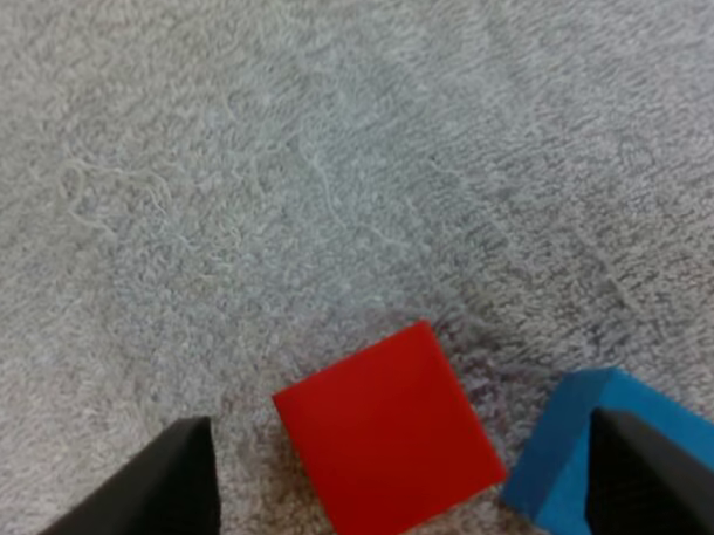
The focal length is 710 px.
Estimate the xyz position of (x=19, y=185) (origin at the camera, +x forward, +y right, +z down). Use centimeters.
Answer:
(19.9, -9.3, -2.2)

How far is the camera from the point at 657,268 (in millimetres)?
195

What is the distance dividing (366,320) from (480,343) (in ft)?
0.10

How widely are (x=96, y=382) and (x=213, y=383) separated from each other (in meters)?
0.03

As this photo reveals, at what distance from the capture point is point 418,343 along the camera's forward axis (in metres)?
0.16

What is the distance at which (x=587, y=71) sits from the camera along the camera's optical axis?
205mm

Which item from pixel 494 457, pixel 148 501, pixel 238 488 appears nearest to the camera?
pixel 148 501

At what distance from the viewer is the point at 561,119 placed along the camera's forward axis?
0.20m

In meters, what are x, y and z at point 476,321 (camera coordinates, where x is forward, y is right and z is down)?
(0.192, 0.032, 0.015)

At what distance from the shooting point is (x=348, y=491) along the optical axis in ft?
0.49

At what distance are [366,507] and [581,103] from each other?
127mm

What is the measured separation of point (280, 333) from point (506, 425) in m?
0.07

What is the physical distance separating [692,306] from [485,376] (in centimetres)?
6.0

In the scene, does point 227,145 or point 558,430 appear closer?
point 558,430

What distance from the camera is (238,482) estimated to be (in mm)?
186

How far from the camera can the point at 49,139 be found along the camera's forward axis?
0.660 ft

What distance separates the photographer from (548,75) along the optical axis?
0.671 ft

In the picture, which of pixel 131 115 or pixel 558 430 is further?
pixel 131 115

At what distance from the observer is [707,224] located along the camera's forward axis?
7.76 inches

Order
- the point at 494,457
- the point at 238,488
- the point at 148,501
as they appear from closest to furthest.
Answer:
the point at 148,501
the point at 494,457
the point at 238,488

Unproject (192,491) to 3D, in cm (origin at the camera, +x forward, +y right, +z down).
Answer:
(9.9, -2.3, 3.1)

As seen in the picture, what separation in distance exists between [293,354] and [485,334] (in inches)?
2.04

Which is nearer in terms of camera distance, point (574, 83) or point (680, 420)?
point (680, 420)
